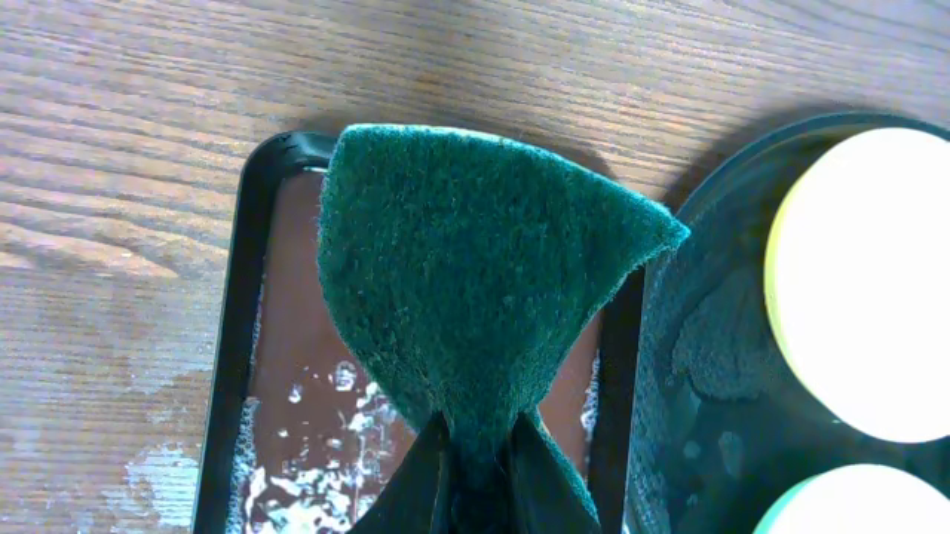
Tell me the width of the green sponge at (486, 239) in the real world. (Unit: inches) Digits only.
2.3

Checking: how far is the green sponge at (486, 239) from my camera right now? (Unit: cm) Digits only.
8.7

